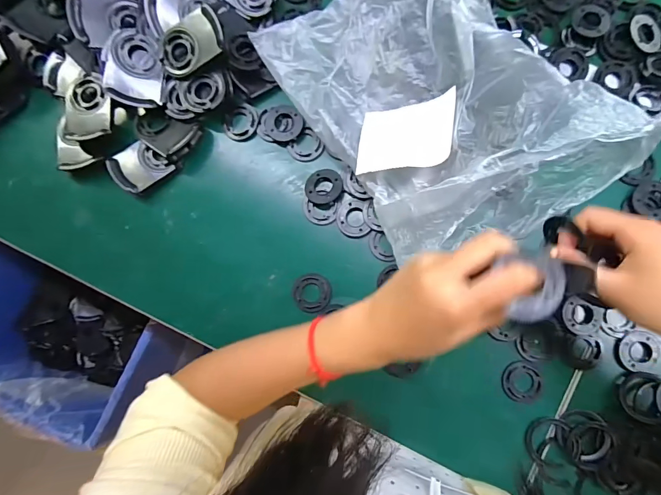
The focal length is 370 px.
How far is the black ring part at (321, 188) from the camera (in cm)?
43.0
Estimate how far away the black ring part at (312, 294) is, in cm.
42.5
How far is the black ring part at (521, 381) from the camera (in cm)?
40.6
